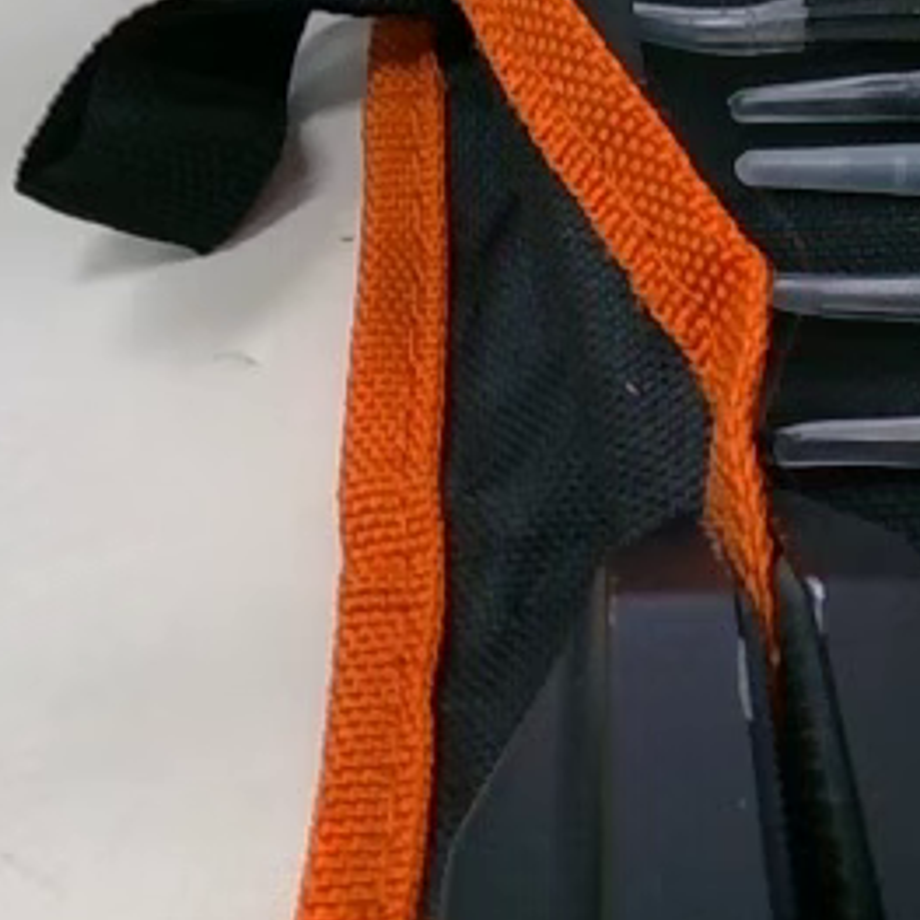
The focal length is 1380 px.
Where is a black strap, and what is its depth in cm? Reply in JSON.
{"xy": [201, 96], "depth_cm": 14.5}
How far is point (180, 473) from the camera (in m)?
0.12
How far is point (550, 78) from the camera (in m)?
0.12
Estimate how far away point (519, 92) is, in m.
0.12
